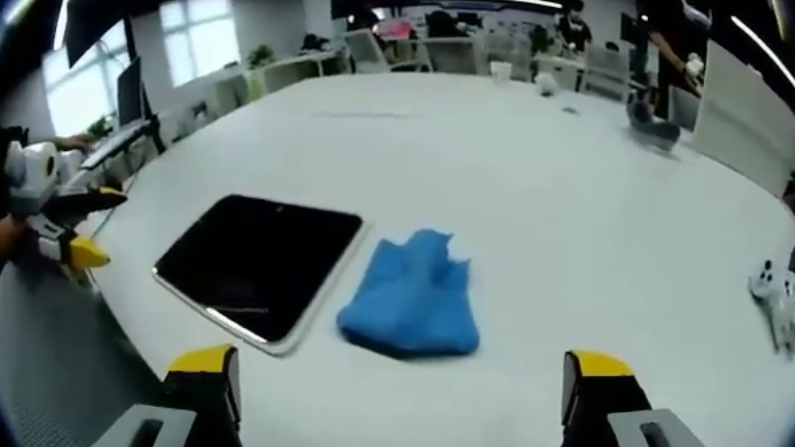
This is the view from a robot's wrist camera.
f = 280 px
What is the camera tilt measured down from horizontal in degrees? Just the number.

39

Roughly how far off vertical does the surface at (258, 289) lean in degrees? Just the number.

90

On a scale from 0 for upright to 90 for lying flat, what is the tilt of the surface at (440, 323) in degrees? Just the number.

79

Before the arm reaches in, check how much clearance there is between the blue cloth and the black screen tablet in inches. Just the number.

1.3

